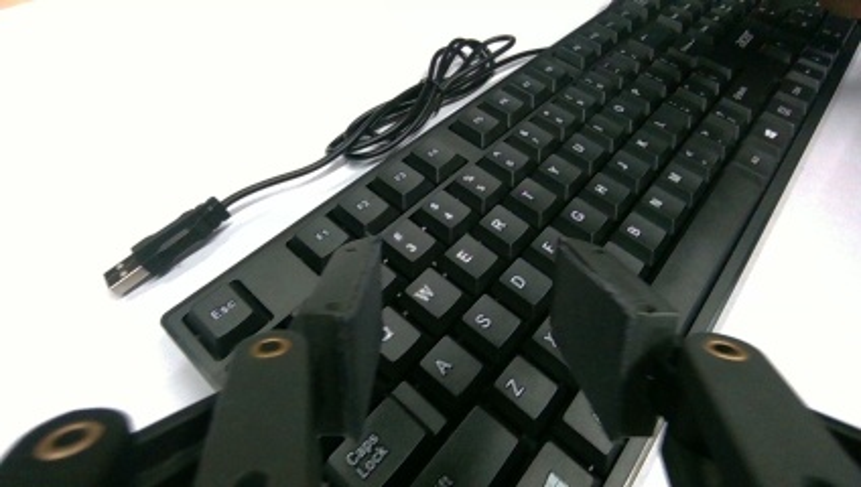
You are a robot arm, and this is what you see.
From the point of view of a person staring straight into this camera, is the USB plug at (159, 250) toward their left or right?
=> right
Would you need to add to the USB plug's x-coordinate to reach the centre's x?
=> yes
